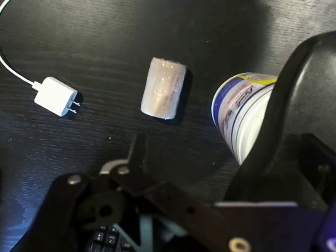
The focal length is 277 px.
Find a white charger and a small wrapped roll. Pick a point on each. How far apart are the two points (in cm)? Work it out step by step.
White charger: pixel (55, 96), depth ≈ 39.7 cm
Small wrapped roll: pixel (163, 88), depth ≈ 37.2 cm
Difference in the image plane ≈ 15.6 cm
Depth difference = 39.7 - 37.2 = 2.5 cm
Straight-line distance = sqrt(difference in the image plane^2 + depth difference^2) = sqrt(15.6^2 + 2.5^2) = 15.8 cm
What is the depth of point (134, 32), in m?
0.40
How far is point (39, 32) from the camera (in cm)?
40.5
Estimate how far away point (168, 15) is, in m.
0.40
